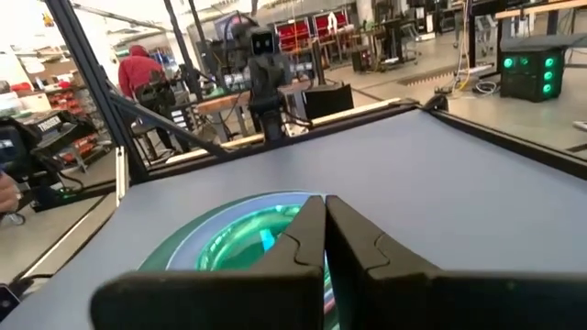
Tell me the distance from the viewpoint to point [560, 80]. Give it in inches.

115.6 inches.

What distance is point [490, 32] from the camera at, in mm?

3797 millimeters.

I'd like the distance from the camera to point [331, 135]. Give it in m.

0.712 meters.

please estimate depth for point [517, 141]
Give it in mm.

443 millimeters.

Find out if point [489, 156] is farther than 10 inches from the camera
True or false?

True.

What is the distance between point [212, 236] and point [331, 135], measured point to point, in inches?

17.6 inches.

